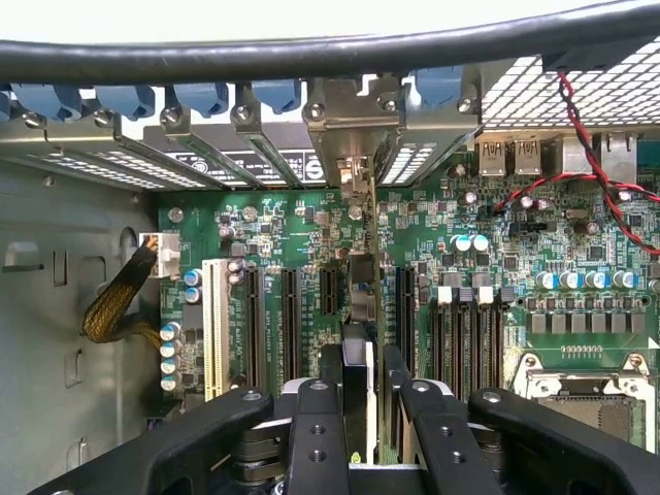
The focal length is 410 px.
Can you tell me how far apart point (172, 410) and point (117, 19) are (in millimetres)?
194

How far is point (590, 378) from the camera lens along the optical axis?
0.21m

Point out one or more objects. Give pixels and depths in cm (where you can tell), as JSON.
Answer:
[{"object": "gpu", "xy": [359, 339]}, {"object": "motherboard", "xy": [308, 222], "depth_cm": 22.3}]

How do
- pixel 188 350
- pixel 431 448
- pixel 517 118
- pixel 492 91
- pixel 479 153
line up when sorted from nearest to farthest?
1. pixel 431 448
2. pixel 492 91
3. pixel 517 118
4. pixel 479 153
5. pixel 188 350

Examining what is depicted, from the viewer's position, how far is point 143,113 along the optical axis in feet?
0.36

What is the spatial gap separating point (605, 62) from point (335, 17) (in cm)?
6.2

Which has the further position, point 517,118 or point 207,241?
point 207,241

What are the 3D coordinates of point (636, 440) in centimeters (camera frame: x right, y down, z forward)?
(16.5, 10.1, 21.5)

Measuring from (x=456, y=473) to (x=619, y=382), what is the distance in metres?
0.20

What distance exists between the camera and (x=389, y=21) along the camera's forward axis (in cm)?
7.1

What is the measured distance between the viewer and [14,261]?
0.456 ft

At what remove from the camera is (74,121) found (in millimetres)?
114

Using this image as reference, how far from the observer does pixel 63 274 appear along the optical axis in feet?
0.54

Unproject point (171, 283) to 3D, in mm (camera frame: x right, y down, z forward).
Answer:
(-88, 17, 227)

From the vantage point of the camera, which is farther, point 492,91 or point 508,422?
point 492,91

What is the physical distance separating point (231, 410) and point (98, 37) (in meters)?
0.08

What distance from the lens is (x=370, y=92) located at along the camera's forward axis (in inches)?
4.38

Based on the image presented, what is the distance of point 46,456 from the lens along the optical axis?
15.3 centimetres
